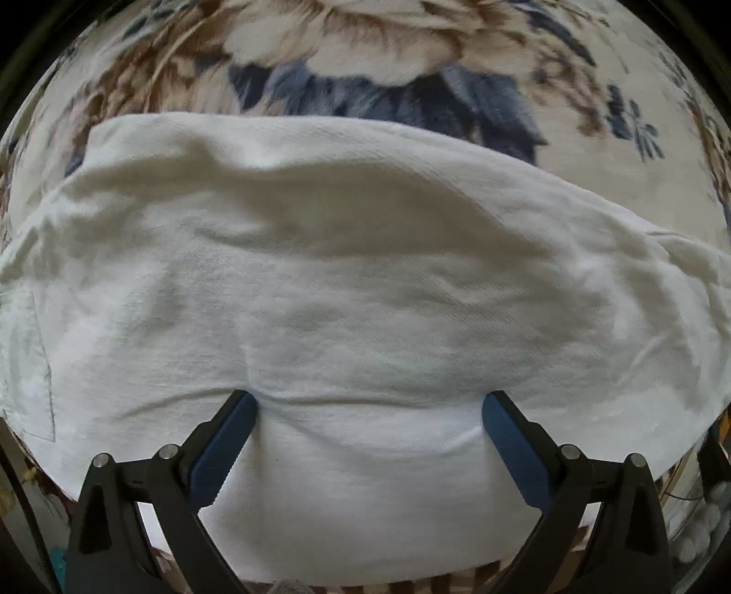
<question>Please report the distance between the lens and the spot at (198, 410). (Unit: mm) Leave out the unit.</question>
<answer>105</answer>
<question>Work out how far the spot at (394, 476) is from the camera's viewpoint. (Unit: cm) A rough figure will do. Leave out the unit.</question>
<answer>11</answer>
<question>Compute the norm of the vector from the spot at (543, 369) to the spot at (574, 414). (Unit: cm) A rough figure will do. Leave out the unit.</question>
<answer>4</answer>
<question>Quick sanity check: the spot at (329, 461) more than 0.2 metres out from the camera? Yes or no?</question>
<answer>no</answer>
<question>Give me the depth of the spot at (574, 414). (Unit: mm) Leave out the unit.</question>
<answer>103</answer>
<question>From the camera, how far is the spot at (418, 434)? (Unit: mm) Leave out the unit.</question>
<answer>104</answer>
